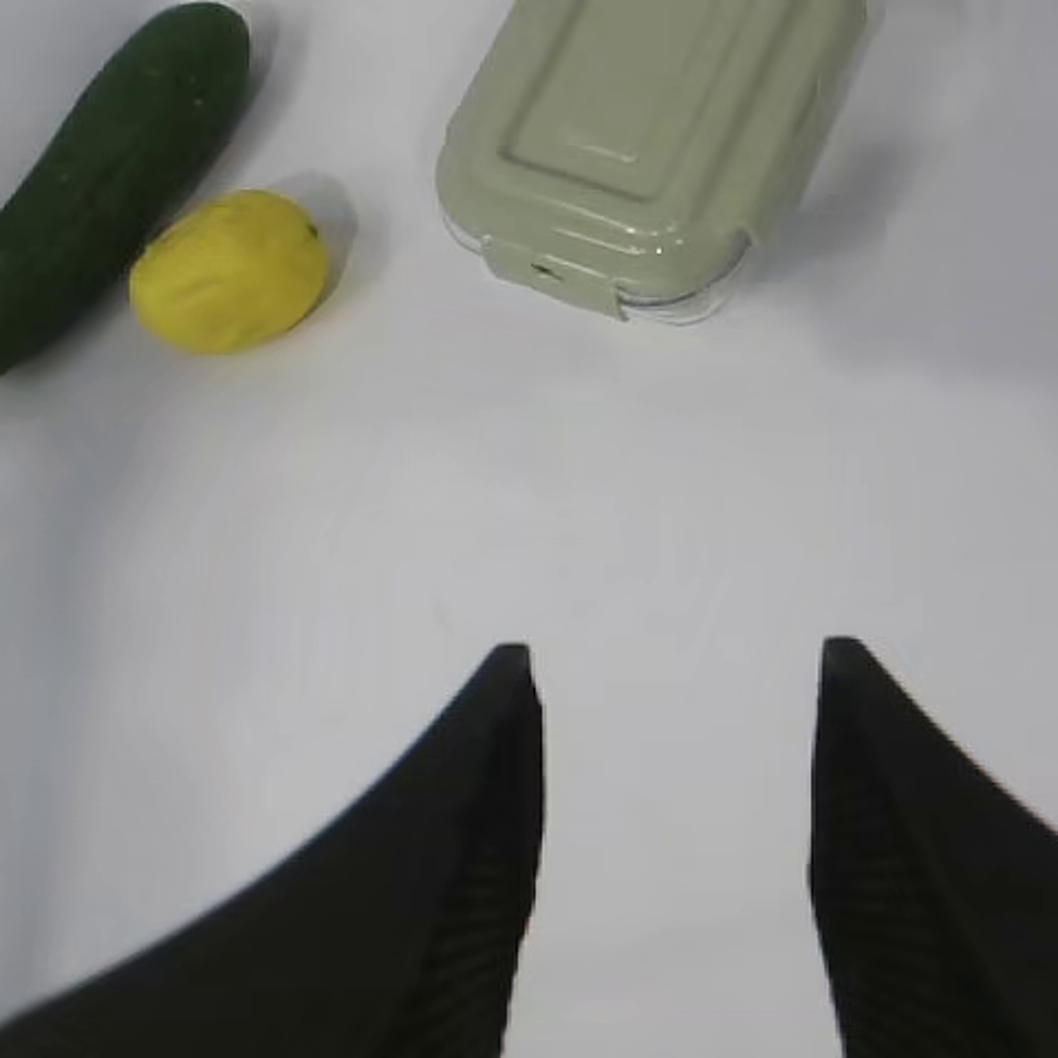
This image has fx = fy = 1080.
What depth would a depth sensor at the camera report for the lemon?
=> 36.1 cm
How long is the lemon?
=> 6.5 cm
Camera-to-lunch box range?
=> 32.1 cm
